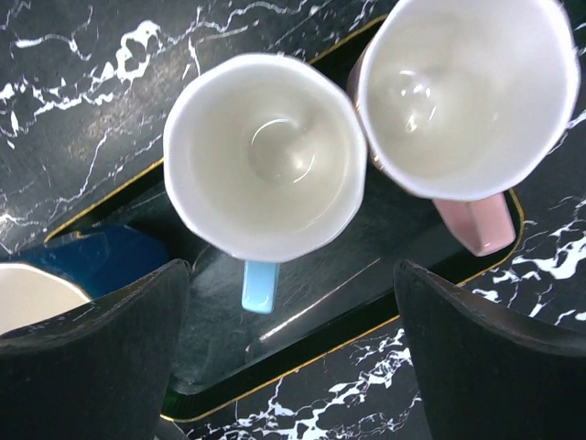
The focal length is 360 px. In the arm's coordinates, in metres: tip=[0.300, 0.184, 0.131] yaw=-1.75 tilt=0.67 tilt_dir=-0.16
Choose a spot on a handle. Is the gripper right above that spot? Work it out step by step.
Handle: pixel (261, 275)
Spot straight below the gripper: (292, 266)
Offset right in the image ≈ -0.015 m
Offset up in the image ≈ -0.008 m
Image right, in the arm's axes = (cos(yaw), sin(yaw)) = (cos(-1.75), sin(-1.75)) = (-0.178, -0.984)
Image up, in the arm's axes = (-sin(yaw), cos(yaw)) = (0.984, -0.178)
Move = offset right * image right + offset up * image up = -0.015 * (-0.178, -0.984) + (-0.008) * (0.984, -0.178) = (-0.005, 0.016) m
Goal = tip + move = (0.300, 0.184) + (-0.005, 0.016) = (0.295, 0.200) m
Distance to move = sqrt((-0.005)^2 + 0.016^2) = 0.017 m
Lined up (within 0.02 m)? 0.017 < 0.02, so yes
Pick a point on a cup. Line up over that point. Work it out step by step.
Cup: pixel (265, 153)
Spot straight below the gripper: (292, 266)
Offset right in the image ≈ -0.018 m
Offset up in the image ≈ 0.048 m
Image right, in the arm's axes = (cos(yaw), sin(yaw)) = (cos(-1.75), sin(-1.75)) = (-0.178, -0.984)
Image up, in the arm's axes = (-sin(yaw), cos(yaw)) = (0.984, -0.178)
Move = offset right * image right + offset up * image up = -0.018 * (-0.178, -0.984) + 0.048 * (0.984, -0.178) = (0.050, 0.009) m
Goal = tip + move = (0.300, 0.184) + (0.050, 0.009) = (0.350, 0.193) m
Distance to move = sqrt(0.050^2 + 0.009^2) = 0.051 m
Lined up to begin with (within 0.02 m)? 0.051 >= 0.02, so no
